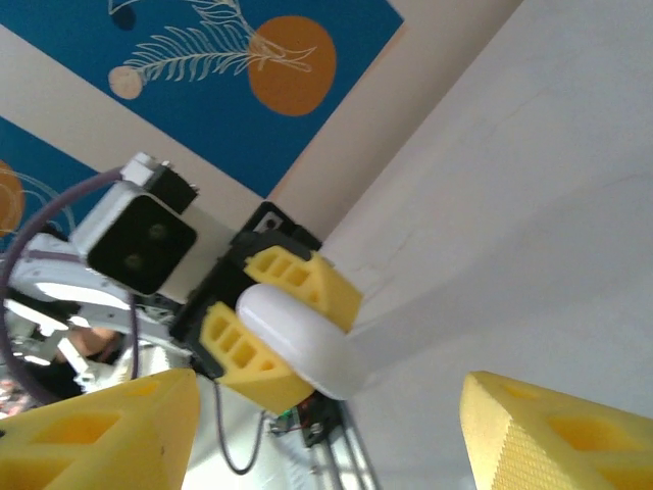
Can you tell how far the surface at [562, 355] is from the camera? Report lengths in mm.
354 millimeters

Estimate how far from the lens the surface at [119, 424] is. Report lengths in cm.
6.6 centimeters

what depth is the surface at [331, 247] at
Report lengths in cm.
76.5 centimeters

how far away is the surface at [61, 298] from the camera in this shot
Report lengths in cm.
44.3 centimeters

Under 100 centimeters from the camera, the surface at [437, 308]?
yes

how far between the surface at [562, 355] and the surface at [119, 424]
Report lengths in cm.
38.7 centimeters

